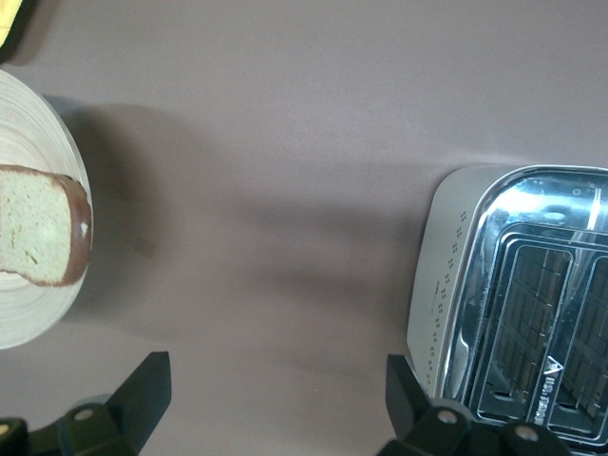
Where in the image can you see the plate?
(29, 314)

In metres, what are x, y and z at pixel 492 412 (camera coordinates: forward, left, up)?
(0.287, -0.147, -0.145)

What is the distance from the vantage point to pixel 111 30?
1.484 feet

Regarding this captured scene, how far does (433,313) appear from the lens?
12.95 inches

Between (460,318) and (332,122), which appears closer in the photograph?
(460,318)

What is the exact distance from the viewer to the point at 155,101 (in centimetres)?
45.9

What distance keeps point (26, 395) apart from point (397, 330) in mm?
567

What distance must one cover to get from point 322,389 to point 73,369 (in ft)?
1.21

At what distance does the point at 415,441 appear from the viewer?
0.09m

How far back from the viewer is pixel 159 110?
461mm

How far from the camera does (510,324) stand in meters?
0.33

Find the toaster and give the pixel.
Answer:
(513,304)

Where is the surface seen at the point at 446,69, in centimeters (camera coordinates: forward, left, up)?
(41.1, -15.8, 18.0)

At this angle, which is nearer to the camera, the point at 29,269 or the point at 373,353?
the point at 29,269

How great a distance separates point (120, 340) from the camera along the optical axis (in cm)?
52.1

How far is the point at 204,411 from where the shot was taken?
523 millimetres

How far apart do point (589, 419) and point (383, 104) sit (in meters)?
0.35

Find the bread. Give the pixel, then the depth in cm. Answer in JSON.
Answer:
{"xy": [37, 237], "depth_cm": 36.7}

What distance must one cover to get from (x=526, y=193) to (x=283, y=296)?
312 millimetres

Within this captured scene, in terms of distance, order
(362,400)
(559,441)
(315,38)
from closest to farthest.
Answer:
(559,441), (315,38), (362,400)
